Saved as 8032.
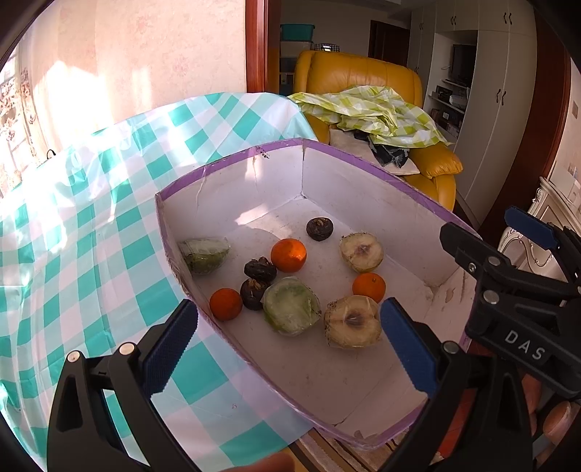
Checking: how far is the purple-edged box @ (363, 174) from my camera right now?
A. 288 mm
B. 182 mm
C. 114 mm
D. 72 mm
A
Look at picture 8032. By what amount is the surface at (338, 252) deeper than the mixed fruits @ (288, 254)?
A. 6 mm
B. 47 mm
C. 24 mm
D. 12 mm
B
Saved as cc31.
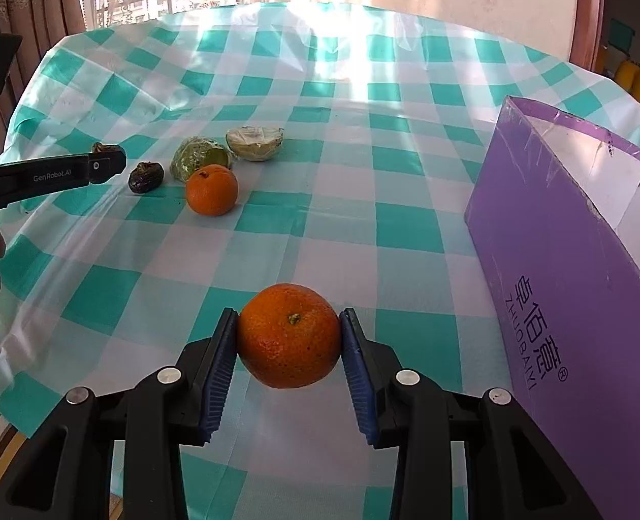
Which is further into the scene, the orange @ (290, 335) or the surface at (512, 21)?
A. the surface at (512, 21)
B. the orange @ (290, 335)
A
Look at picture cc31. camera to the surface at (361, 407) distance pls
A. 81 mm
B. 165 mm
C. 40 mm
A
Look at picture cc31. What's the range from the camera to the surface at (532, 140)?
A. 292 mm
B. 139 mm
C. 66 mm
B
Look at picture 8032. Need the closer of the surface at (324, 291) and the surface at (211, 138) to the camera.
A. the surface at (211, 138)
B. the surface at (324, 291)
B
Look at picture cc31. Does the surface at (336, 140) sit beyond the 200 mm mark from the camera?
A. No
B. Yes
B
